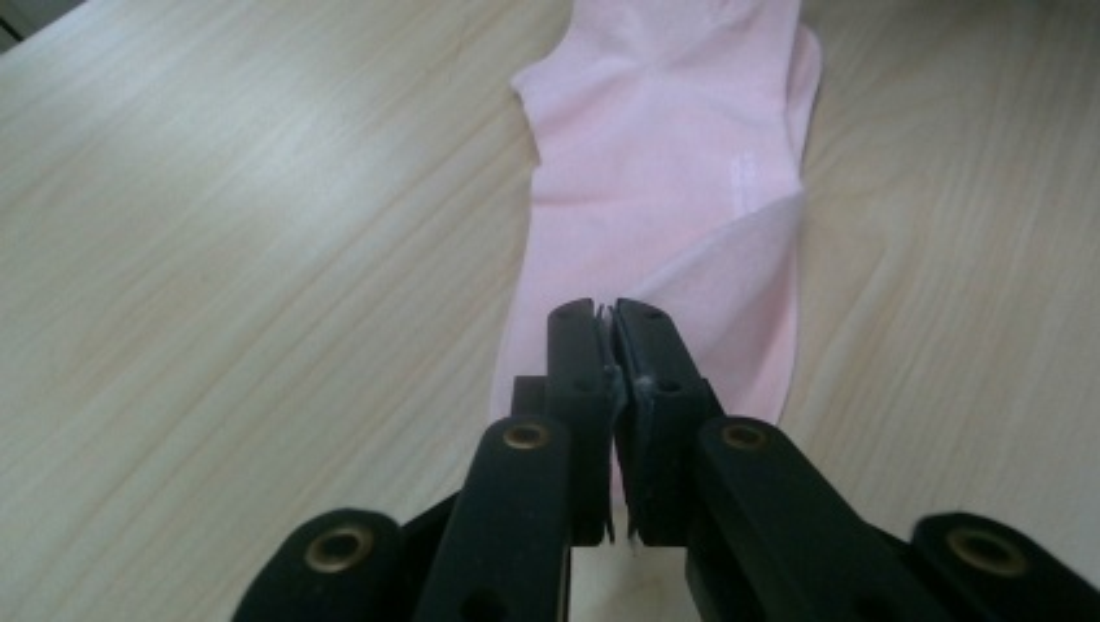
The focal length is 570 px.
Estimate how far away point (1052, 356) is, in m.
0.146
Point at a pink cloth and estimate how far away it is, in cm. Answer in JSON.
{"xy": [670, 92], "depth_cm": 19.9}
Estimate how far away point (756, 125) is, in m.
0.187
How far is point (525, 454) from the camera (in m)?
0.069
